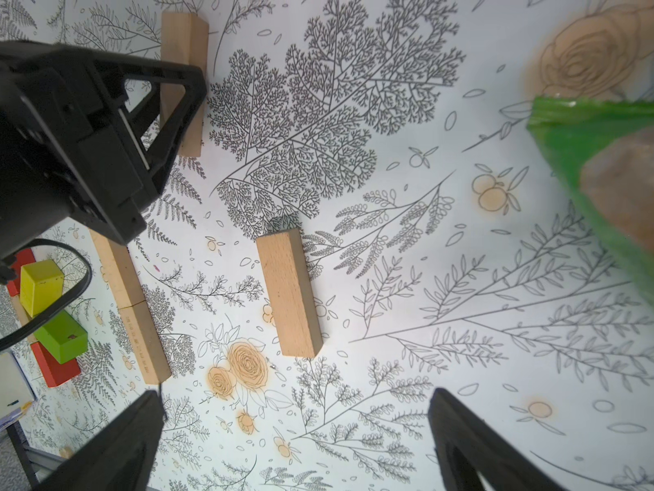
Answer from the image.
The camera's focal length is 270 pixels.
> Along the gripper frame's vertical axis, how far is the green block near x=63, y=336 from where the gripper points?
Shift 15 centimetres down.
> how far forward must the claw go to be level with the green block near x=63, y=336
18 centimetres more.
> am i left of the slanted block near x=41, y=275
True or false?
false
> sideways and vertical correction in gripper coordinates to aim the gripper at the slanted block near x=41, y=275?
Move 30 centimetres left and 8 centimetres down.
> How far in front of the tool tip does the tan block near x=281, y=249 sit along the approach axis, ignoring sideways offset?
8 centimetres from the fingertips.
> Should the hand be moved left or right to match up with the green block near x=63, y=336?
Left!
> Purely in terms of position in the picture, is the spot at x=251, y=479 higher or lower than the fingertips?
The spot at x=251, y=479 is lower in the picture.
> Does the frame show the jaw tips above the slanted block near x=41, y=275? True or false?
False.
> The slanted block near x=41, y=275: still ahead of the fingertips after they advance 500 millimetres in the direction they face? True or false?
false
